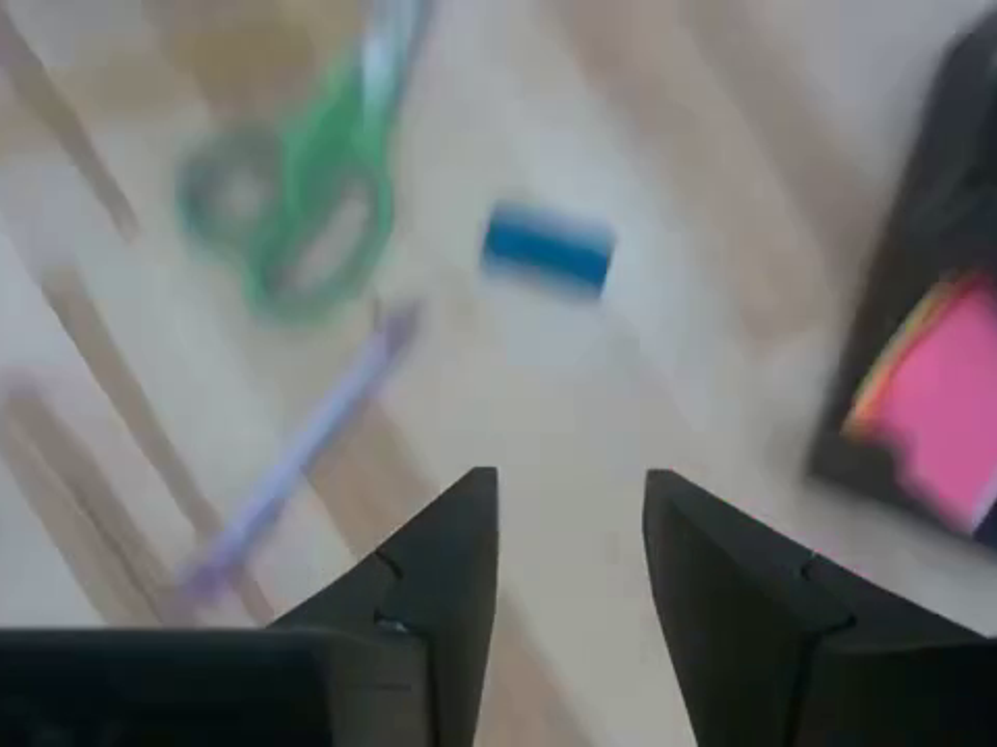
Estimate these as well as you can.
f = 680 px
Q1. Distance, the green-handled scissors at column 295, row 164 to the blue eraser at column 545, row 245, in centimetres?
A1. About 10.0 cm.

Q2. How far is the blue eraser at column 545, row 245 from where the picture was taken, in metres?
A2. About 0.266 m.

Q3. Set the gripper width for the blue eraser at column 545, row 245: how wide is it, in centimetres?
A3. About 2.5 cm.

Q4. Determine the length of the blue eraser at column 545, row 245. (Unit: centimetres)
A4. About 4.9 cm.

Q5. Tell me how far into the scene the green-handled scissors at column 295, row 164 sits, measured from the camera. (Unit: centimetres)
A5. About 25.6 cm.

